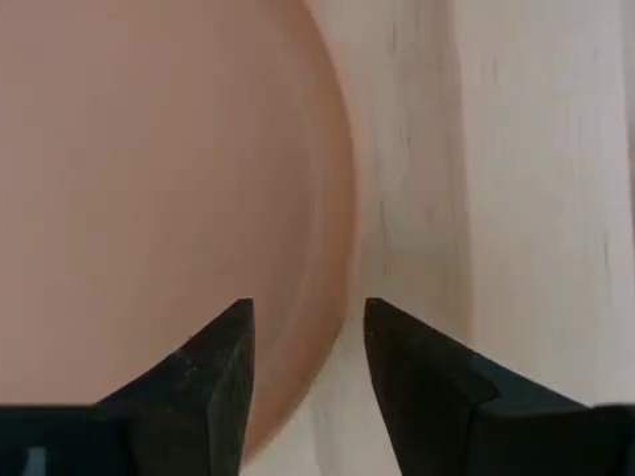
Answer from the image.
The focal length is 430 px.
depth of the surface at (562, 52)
around 11.8cm

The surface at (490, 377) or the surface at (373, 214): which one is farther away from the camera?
the surface at (373, 214)

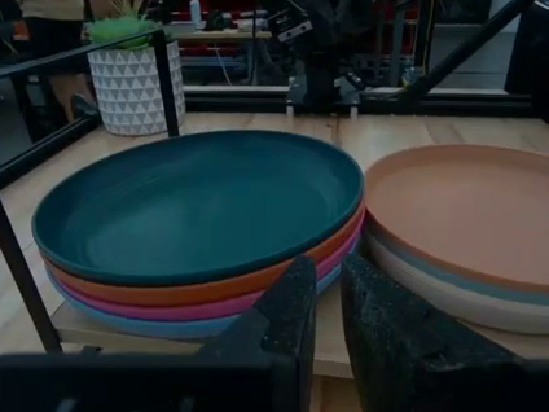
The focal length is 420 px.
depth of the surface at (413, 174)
around 34.3cm

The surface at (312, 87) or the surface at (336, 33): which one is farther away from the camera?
the surface at (312, 87)

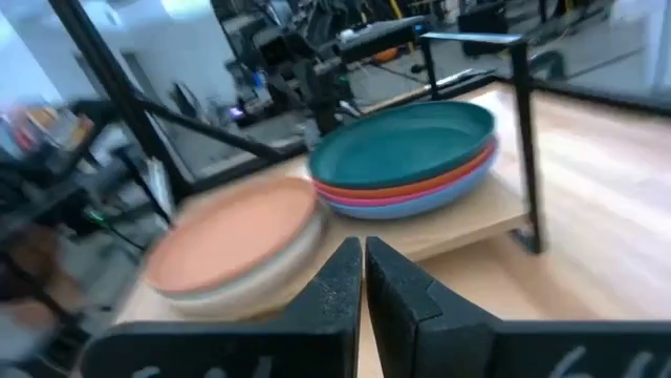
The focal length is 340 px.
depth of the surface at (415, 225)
around 30.1cm

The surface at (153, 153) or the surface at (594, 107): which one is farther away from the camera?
the surface at (153, 153)

